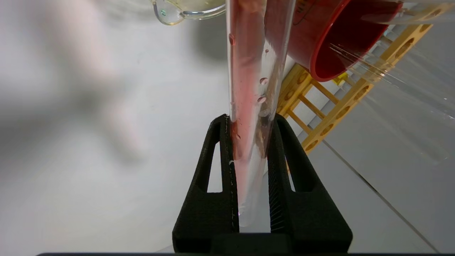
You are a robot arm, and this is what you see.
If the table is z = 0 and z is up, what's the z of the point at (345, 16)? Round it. It's 3 in up.
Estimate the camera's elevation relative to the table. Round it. It's 6 in up.
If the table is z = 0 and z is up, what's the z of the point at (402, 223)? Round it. It's 11 in up.
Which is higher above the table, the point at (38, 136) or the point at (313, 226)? The point at (313, 226) is higher.
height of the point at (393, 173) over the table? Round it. It's 8 in up.
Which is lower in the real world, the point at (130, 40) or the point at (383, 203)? It's the point at (130, 40).
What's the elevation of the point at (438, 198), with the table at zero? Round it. Its height is 10 in.
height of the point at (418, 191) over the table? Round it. It's 9 in up.
